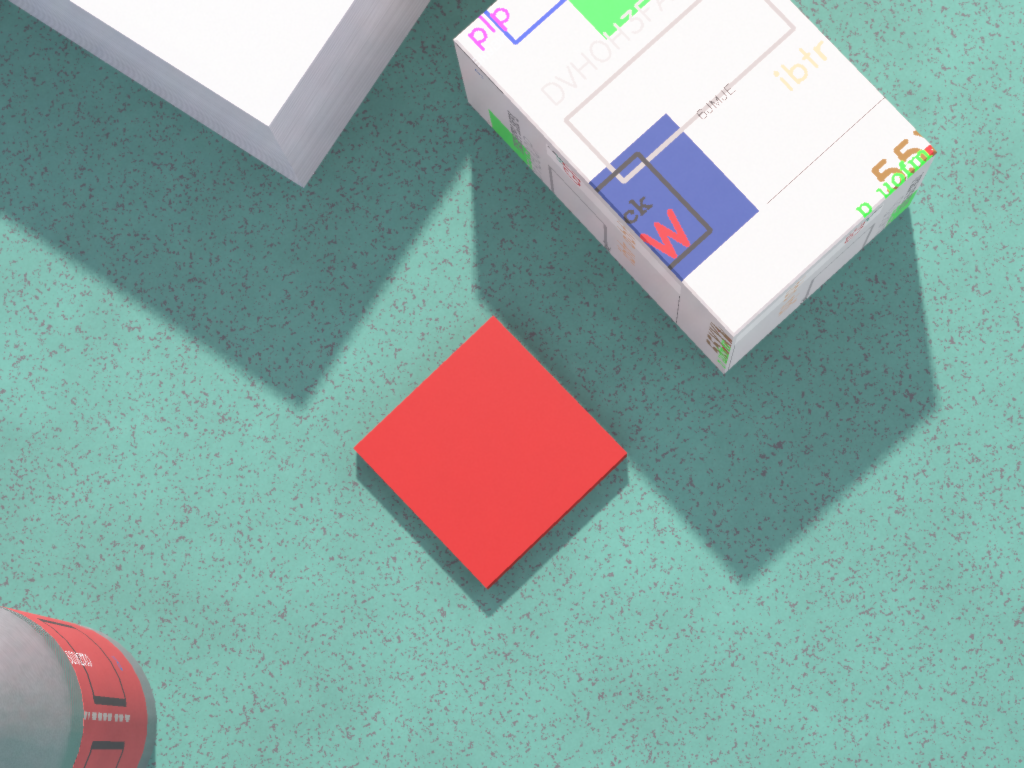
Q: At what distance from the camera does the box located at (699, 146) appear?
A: 67.4 cm
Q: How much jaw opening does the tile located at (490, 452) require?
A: 5.9 cm
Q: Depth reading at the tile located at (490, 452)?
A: 72.3 cm
